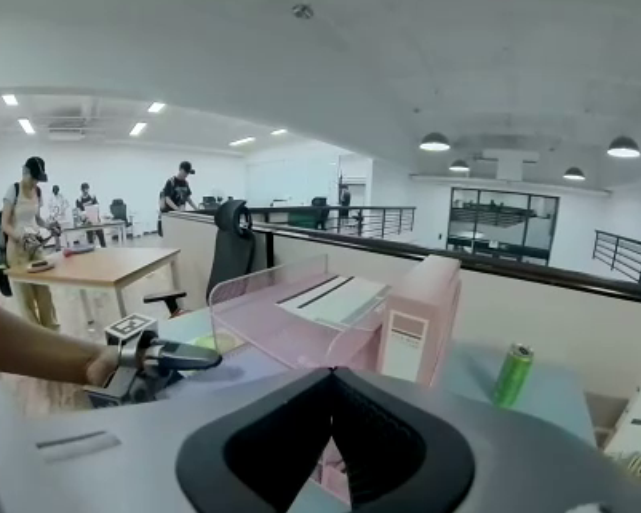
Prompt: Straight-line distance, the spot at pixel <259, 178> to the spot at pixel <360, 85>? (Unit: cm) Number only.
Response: 350.2

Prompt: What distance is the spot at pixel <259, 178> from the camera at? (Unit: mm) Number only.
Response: 6208

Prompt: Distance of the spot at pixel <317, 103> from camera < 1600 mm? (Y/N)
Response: N.

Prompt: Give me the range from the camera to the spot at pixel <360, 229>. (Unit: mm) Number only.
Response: 5295

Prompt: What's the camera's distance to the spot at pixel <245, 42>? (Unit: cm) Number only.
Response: 228.5

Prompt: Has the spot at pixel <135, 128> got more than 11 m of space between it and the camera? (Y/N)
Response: N.

